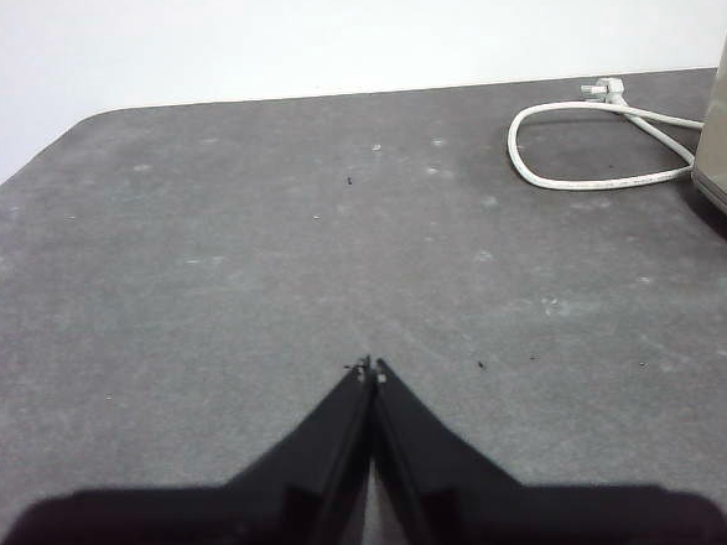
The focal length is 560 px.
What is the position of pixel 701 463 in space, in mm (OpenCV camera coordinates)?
(147, 83, 245)

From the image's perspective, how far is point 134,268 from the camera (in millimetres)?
413

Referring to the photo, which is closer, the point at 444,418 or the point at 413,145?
the point at 444,418

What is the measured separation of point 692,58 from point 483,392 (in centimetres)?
69.0

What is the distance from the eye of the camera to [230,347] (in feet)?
1.088

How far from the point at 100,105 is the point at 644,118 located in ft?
2.164

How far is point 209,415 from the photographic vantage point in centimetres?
28.9

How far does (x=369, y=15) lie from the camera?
0.698 meters

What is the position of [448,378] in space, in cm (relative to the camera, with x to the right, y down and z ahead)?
(4.5, 5.6, 29.7)

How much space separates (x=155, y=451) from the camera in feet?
0.895

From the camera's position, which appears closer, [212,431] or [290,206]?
[212,431]

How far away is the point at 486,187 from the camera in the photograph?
1.589 feet

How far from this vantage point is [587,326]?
1.064 ft

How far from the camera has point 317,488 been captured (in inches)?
3.03

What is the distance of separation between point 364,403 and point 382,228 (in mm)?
334

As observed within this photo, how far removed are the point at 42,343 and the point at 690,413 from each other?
36.0 cm

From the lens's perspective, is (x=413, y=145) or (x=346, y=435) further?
(x=413, y=145)

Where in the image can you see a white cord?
(591, 154)
